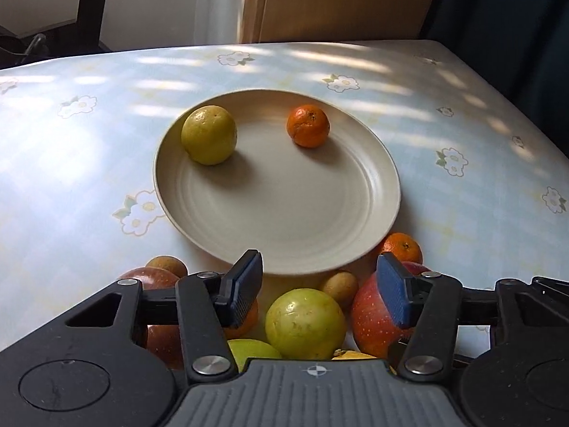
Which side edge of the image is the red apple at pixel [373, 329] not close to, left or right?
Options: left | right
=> left
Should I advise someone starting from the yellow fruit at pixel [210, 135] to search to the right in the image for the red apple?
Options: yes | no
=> yes
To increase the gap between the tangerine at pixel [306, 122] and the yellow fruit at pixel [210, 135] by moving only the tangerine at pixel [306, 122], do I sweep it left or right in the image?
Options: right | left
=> right
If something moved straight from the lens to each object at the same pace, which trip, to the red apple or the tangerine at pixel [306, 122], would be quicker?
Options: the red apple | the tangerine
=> the red apple
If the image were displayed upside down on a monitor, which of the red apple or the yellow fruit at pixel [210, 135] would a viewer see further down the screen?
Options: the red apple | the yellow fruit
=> the yellow fruit
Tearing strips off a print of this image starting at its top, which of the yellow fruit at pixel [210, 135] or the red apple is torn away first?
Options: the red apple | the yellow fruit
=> the yellow fruit
